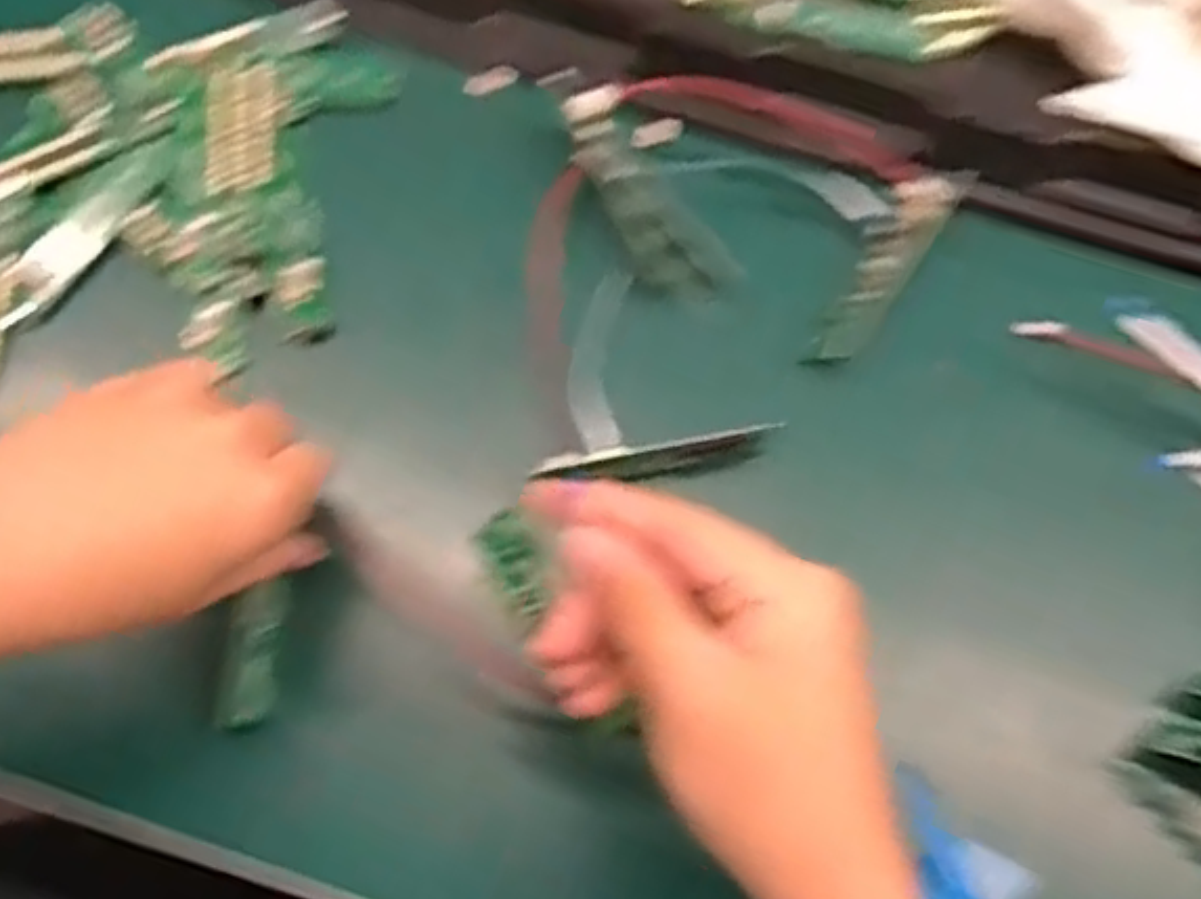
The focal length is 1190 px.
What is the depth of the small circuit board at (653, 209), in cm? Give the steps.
Opposite edges: (566, 86), (707, 292)
Real size: about 9.0 cm
Size in pixels = sqrt((707 - 566)^2 + (292 - 86)^2) = 250 px
Distance = focal length * real size / size in pixels = 1190 * 9.0 / 250 = 42.8 cm
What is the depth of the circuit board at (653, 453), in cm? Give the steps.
Opposite edges: (529, 475), (772, 437)
Real size: about 8.5 cm
Size in pixels = sqrt((772 - 529)^2 + (475 - 437)^2) = 246 px
Distance = focal length * real size / size in pixels = 1190 * 8.5 / 246 = 41.1 cm
